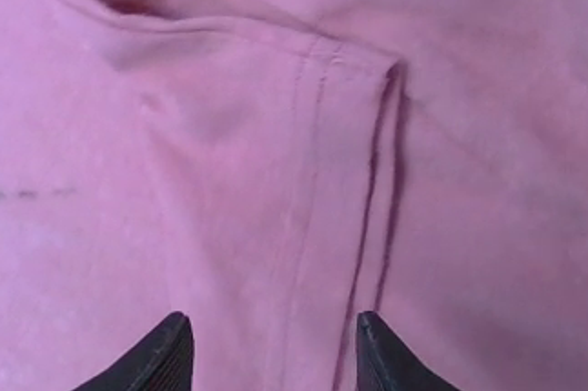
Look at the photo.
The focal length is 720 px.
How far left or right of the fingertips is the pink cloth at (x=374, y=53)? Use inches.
0.9in to the right

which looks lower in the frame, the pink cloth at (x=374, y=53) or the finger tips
the finger tips

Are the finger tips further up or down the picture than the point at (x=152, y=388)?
up

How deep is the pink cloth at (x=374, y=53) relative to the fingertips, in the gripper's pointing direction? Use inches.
2.3in

